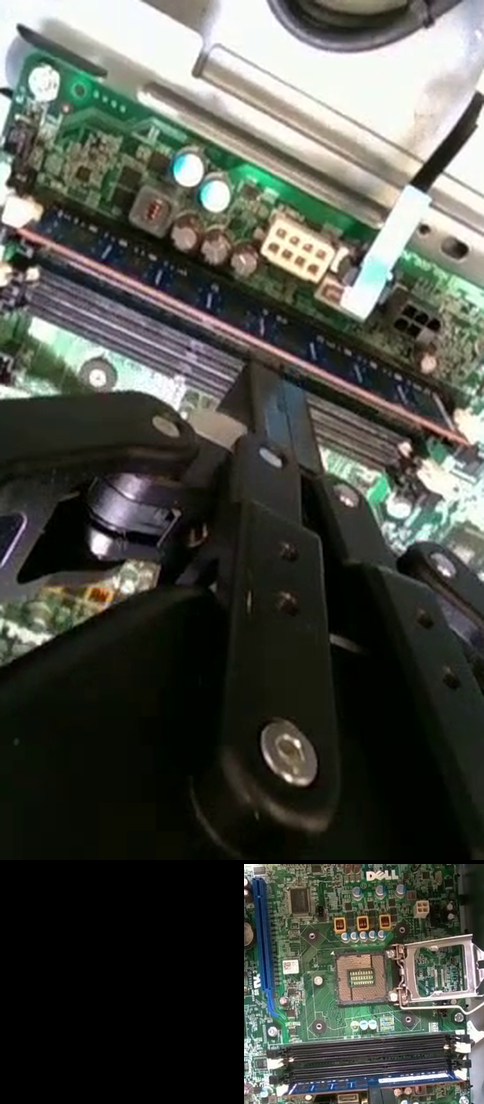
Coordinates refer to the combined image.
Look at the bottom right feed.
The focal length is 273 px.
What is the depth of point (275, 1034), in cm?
22.6
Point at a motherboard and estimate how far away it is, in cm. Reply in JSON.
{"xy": [313, 999], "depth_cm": 22.7}
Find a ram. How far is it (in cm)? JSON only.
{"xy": [347, 1086], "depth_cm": 20.9}
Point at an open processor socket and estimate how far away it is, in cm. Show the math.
Location: (362, 977)
Opposite edges: (359, 953), (363, 1003)
Size in pixels = sqrt((363 - 359)**2 + (1003 - 953)**2) = 50 px
Real size ~ 4.2 cm
Distance from the camera = focal length * real size / size in pixels = 273 * 4.2 / 50 = 22.9 cm
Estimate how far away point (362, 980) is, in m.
0.226
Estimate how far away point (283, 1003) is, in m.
0.217
